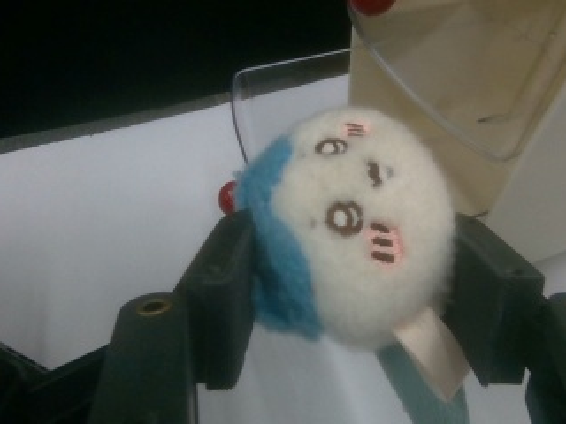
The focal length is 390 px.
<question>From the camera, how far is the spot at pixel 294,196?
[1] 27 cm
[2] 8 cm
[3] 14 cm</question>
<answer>[2]</answer>
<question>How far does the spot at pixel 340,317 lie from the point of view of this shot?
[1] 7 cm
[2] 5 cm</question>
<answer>[1]</answer>
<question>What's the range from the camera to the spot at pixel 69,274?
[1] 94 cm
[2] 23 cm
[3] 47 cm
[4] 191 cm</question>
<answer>[2]</answer>
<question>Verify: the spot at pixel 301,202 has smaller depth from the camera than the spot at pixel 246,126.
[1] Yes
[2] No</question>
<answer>[1]</answer>
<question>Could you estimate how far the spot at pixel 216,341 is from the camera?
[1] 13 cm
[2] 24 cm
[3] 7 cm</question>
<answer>[3]</answer>
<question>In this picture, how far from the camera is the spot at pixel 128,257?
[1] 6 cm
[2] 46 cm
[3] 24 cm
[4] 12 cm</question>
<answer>[3]</answer>
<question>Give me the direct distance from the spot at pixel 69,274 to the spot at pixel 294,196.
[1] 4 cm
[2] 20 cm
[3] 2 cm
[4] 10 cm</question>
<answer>[2]</answer>
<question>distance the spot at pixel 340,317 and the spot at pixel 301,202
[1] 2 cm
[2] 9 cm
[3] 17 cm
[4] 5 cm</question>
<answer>[1]</answer>
